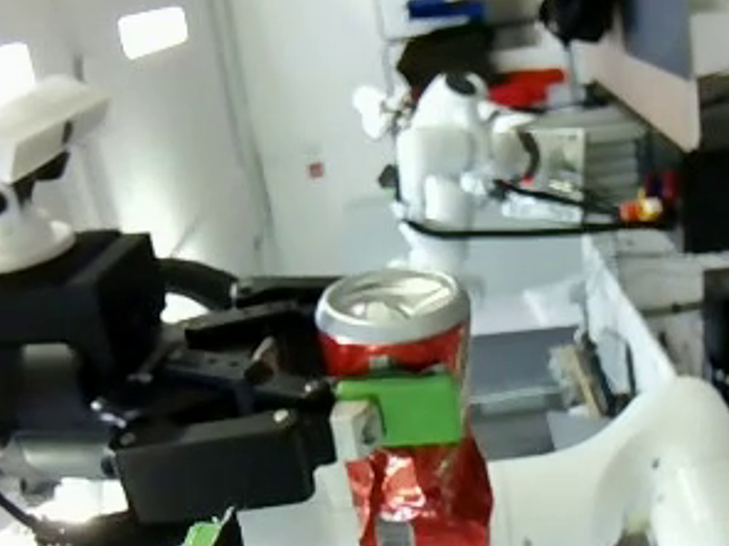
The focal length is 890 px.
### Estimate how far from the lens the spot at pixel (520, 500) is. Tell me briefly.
Its depth is about 0.77 m.

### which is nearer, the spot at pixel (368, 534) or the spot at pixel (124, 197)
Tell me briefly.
That would be the spot at pixel (368, 534).

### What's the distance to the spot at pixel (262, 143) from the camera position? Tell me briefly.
5.96 m.

